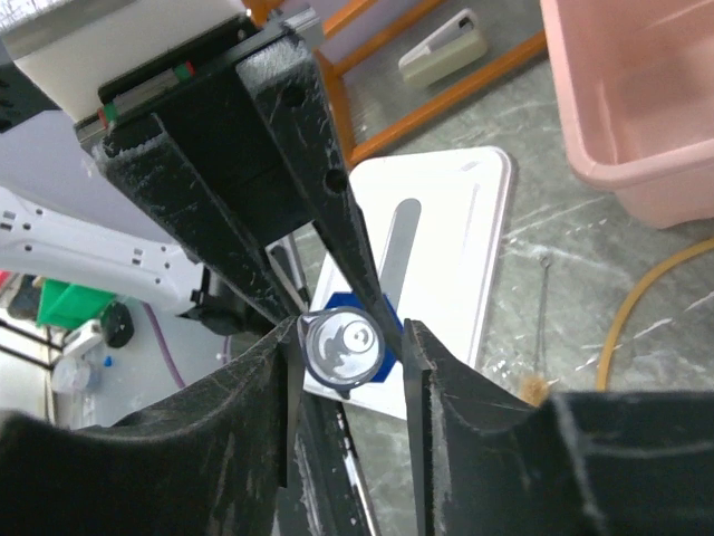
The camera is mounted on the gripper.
Input: How far is point (485, 394) from me, looking through this camera, in mm?
Output: Its depth is about 82 mm.
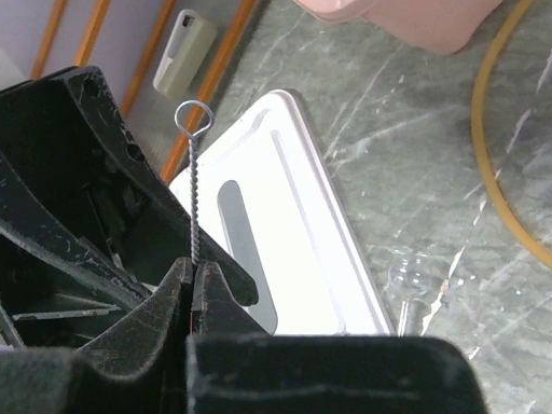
Input: How far is point (353, 270) from me, looking through this camera, in mm?
Output: Its depth is about 385 mm.
